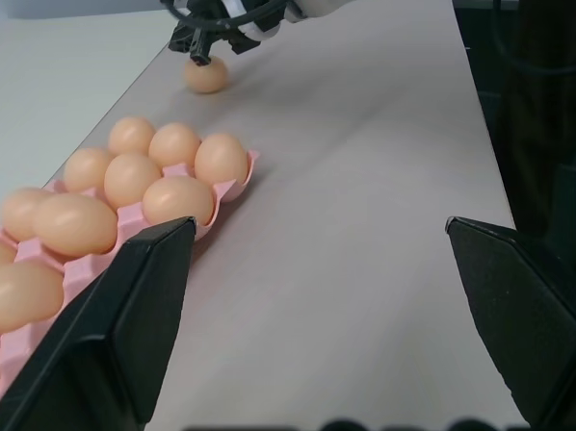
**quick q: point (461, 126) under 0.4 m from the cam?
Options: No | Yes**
Yes

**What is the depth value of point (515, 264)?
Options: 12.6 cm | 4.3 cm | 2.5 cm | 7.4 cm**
7.4 cm

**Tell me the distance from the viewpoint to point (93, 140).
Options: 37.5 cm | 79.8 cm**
37.5 cm

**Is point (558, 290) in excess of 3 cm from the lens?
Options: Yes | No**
Yes

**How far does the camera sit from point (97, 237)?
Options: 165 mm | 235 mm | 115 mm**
235 mm

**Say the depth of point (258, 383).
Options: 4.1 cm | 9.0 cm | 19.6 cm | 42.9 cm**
19.6 cm

